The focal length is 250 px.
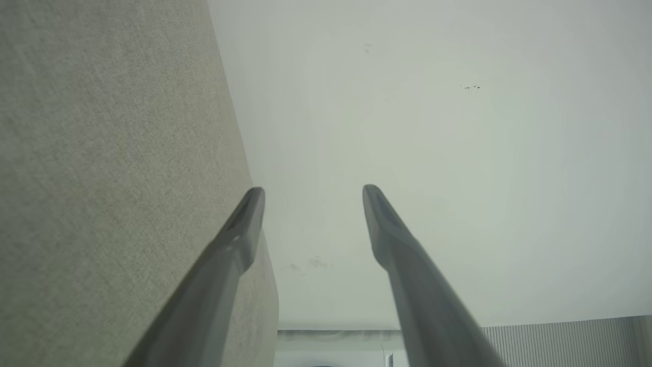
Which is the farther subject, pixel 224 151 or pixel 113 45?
pixel 224 151

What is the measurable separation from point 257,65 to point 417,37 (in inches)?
14.09

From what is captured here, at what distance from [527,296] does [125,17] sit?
151.1 centimetres

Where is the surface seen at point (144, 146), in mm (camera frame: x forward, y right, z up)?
(190, -140, 23)

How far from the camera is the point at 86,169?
143 millimetres

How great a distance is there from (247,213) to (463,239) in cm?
95.0

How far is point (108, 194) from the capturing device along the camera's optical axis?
157 mm

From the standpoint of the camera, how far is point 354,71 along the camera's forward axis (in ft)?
1.86

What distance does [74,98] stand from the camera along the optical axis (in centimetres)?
13.6

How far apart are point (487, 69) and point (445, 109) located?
0.12 m

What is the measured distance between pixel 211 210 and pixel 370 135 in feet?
1.53

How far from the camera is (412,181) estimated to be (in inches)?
29.00

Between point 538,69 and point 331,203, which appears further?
point 331,203

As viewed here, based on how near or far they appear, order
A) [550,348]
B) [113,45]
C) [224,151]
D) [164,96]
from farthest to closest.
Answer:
[550,348] → [224,151] → [164,96] → [113,45]

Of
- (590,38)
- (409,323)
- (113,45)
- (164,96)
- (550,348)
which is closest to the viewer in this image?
(409,323)

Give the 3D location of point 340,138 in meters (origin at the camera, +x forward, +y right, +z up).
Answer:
(0.660, 0.041, 0.098)

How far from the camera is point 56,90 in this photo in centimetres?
12.7

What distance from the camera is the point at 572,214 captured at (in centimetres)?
80.0

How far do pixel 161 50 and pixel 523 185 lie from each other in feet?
3.01

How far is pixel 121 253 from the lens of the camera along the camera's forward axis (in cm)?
16.5

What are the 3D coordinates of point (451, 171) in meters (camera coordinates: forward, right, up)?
(0.713, 0.364, 0.012)

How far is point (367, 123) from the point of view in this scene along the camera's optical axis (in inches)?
25.06
